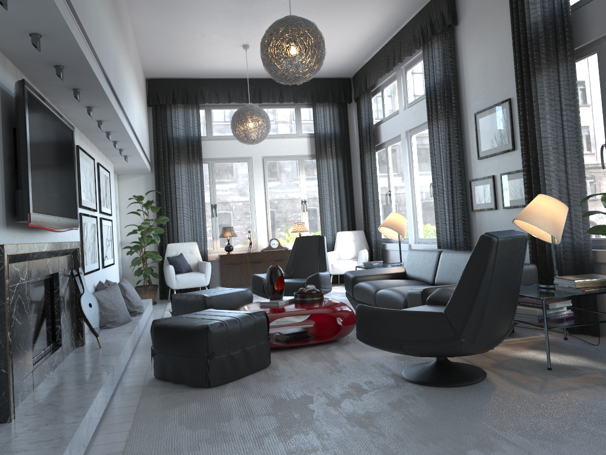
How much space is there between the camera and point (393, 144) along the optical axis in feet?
24.2

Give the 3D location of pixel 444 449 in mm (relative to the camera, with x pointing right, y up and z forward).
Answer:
(548, -945, 2037)

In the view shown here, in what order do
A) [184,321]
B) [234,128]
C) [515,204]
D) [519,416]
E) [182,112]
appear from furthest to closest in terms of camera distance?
[182,112] > [234,128] > [515,204] > [184,321] > [519,416]

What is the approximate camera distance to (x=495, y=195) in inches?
195

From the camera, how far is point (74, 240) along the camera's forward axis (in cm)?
412

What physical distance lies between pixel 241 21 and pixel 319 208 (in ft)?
10.8

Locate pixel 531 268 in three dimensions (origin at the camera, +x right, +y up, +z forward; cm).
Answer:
(165, -44, 379)

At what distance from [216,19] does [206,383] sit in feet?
13.9

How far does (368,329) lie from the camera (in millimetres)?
2891

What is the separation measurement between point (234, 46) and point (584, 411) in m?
5.75

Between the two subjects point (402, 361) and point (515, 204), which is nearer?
point (402, 361)

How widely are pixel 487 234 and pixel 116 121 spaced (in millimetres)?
3105

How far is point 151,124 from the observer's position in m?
7.93

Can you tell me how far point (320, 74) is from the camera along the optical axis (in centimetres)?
825

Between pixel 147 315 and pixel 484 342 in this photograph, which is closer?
pixel 484 342

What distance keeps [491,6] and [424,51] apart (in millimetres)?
1197

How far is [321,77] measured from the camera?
27.7 feet

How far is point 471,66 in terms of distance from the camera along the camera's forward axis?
5239mm

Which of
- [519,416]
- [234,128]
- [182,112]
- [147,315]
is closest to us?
[519,416]

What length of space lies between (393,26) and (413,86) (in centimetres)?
78

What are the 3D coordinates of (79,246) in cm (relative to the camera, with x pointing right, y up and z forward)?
(-166, -30, 390)

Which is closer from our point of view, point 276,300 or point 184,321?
point 184,321

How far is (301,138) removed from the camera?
8.42 m
